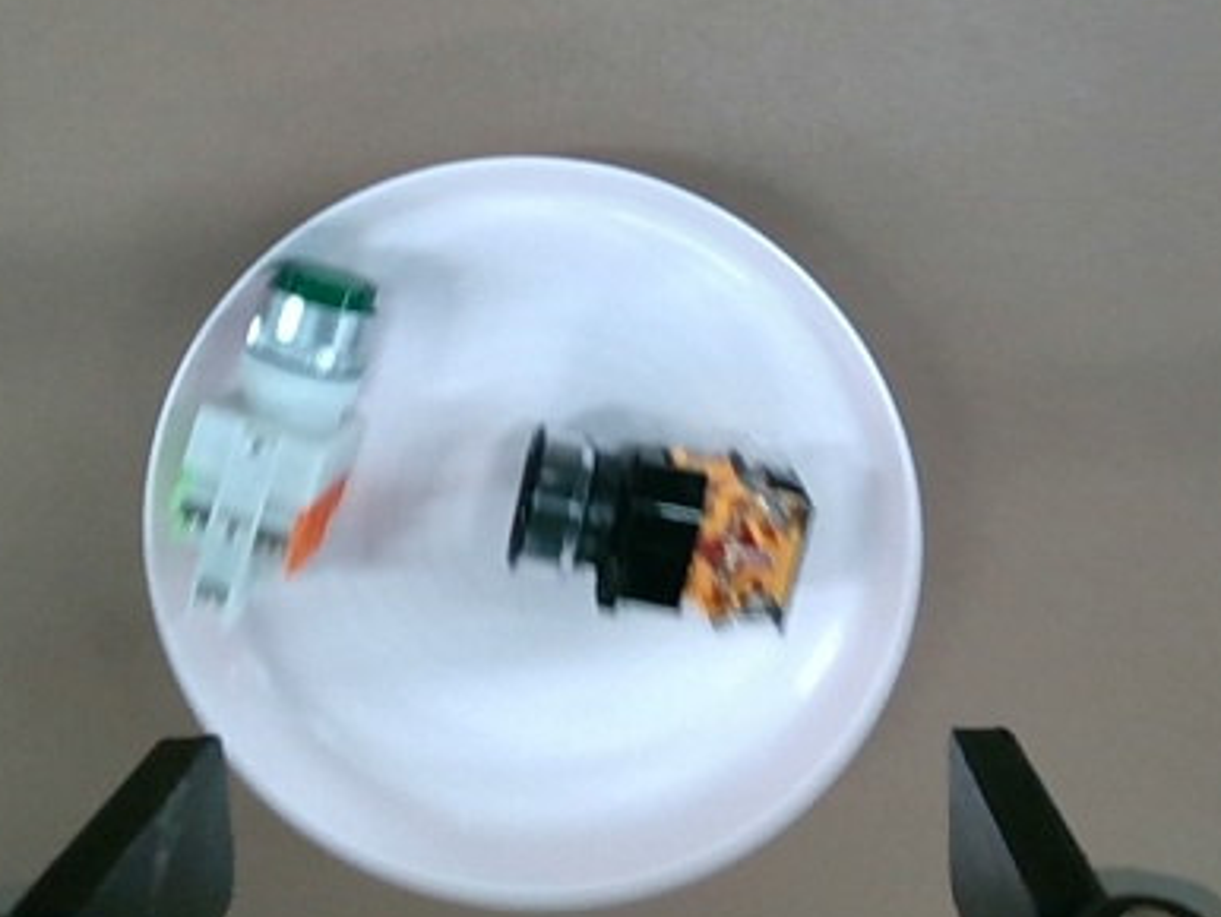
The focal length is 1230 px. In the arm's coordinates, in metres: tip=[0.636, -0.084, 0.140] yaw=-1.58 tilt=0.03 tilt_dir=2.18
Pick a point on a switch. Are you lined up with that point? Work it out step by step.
Switch: pixel (669, 526)
Going straight down, the gripper lands at: (626, 505)
Offset right in the image ~ 0.010 m
Offset up in the image ~ -0.005 m
Image right, in the arm's axes = (cos(yaw), sin(yaw)) = (cos(-1.58), sin(-1.58)) = (-0.009, -1.000)
Image up, in the arm's axes = (-sin(yaw), cos(yaw)) = (1.000, -0.009)
Move = offset right * image right + offset up * image up = 0.010 * (-0.009, -1.000) + (-0.005) * (1.000, -0.009) = (-0.005, -0.010) m
Target = tip + move = (0.636, -0.084) + (-0.005, -0.010) = (0.631, -0.094) m
Length of the move = sqrt((-0.005)**2 + (-0.010)**2) = 0.011 m
Lined up (within 0.02 m)? 0.011 < 0.02, so yes
